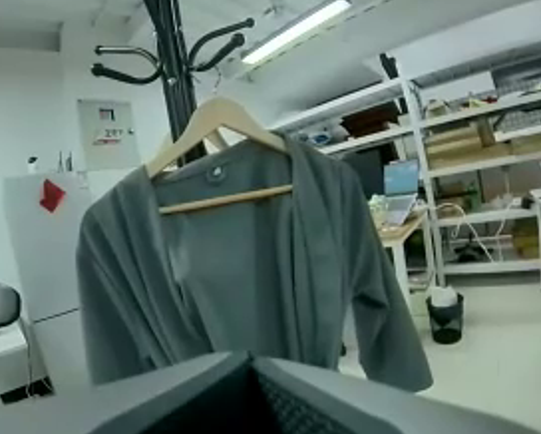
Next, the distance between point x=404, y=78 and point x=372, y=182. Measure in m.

Approx. 0.93 metres.

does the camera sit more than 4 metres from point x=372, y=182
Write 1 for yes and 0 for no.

0

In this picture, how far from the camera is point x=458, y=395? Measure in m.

Approx. 1.21 metres.

